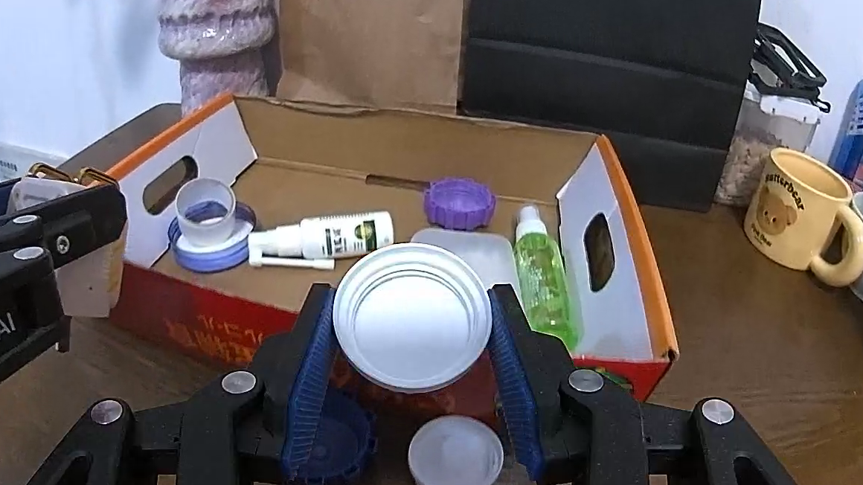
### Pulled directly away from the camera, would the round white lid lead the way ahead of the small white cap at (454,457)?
no

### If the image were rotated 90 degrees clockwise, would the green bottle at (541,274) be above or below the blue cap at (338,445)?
below

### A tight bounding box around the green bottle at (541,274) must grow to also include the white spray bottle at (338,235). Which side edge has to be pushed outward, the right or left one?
left

